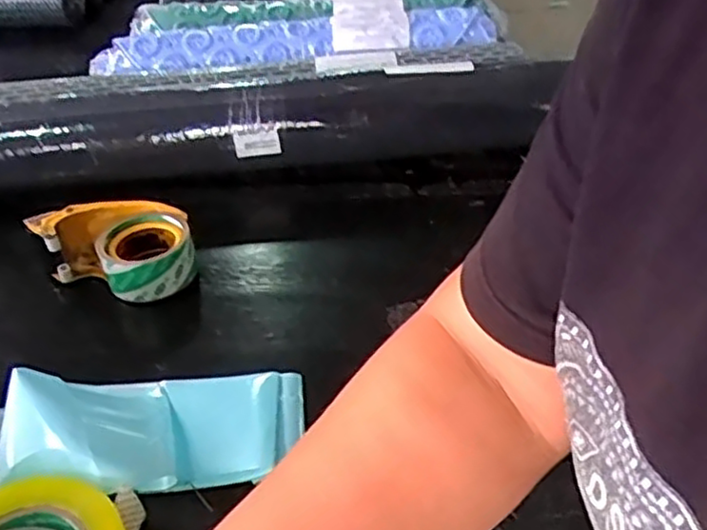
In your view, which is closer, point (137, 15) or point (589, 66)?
point (589, 66)

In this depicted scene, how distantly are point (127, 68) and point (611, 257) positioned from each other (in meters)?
0.842

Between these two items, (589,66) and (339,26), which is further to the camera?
(339,26)

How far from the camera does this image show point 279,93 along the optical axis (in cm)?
79.8

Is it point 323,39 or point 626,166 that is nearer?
point 626,166

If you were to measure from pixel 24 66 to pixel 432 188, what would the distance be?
838 mm

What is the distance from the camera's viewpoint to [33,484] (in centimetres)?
45.0

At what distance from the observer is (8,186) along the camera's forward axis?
30.61 inches

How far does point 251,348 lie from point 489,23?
595mm

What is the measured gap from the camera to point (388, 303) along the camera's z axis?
25.49 inches

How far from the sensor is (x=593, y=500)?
0.269m

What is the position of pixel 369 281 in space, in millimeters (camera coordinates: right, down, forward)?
(15, 15, 657)

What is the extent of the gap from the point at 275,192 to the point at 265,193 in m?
0.011

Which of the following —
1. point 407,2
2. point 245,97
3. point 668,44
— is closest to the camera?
point 668,44

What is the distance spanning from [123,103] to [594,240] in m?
0.656

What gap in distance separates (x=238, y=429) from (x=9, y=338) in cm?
22.7

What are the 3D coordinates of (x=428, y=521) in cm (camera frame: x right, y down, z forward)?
(3.5, 12.0, 32.8)

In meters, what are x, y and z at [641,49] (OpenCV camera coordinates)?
(0.091, -0.068, 0.227)

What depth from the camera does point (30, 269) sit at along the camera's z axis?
0.718m

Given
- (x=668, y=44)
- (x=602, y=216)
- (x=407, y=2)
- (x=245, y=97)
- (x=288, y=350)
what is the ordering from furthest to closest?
(x=407, y=2) > (x=245, y=97) > (x=288, y=350) > (x=602, y=216) > (x=668, y=44)

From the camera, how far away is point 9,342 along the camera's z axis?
1.939 ft

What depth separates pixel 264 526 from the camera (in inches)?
12.57

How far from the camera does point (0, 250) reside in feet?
2.422
